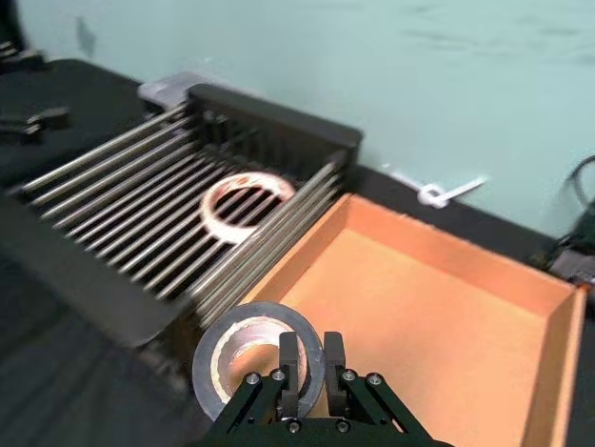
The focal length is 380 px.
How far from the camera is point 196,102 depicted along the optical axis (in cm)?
41.9

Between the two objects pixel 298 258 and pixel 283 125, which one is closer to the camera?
pixel 298 258

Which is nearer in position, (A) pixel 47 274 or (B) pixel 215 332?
(B) pixel 215 332

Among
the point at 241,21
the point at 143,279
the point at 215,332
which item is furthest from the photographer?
the point at 241,21

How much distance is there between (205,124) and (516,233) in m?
0.357

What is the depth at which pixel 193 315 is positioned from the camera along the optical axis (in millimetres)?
224

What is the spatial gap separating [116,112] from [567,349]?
62.0 centimetres

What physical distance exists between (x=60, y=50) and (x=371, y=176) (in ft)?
2.482

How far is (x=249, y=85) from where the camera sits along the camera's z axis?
50.9cm

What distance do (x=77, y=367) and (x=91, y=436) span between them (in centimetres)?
5.5

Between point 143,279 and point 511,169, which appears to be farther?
point 511,169

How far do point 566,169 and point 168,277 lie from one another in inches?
14.24

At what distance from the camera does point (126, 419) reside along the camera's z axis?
242 millimetres

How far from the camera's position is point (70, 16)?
70.2 cm

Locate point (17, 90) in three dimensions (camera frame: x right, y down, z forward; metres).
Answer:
(-0.485, -0.231, 0.647)

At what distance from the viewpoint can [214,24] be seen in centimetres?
49.0

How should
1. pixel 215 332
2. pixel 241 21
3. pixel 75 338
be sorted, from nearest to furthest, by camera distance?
pixel 215 332 < pixel 75 338 < pixel 241 21

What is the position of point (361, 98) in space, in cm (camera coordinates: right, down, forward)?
(7.0, -13.8, 41.5)

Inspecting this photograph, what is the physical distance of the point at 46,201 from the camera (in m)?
0.322

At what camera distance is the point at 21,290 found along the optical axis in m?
0.322

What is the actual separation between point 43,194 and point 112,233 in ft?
0.211

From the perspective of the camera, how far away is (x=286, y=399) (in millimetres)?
149

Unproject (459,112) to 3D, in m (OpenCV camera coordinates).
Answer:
(0.154, -0.106, 0.358)
